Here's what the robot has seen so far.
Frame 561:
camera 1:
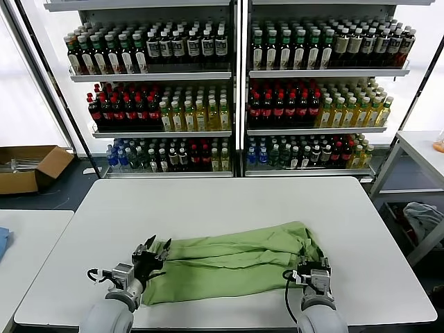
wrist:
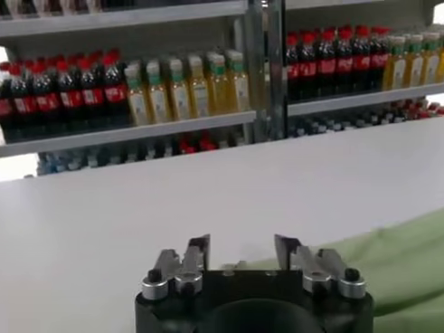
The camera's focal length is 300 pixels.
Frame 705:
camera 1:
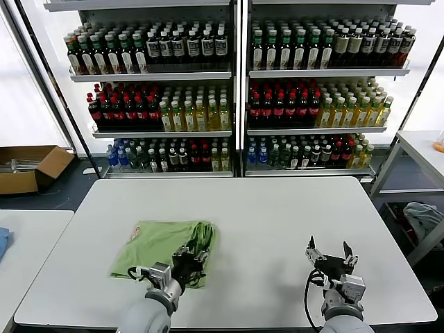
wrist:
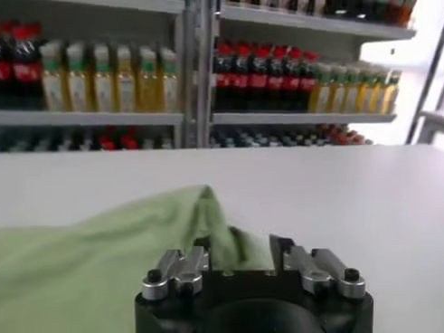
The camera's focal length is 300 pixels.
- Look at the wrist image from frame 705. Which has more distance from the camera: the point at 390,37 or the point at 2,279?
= point at 390,37
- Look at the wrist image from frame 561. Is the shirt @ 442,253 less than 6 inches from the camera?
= no
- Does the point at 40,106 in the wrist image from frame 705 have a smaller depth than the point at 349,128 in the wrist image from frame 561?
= yes
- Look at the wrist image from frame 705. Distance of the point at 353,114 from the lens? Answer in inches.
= 50.1
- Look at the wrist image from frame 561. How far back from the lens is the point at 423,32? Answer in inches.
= 46.3
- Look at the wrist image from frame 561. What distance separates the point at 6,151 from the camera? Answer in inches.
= 39.4
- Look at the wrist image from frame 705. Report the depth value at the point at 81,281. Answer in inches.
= 9.8
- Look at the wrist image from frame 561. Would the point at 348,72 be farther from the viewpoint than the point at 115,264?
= yes
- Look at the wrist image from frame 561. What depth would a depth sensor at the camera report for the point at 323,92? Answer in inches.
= 44.3
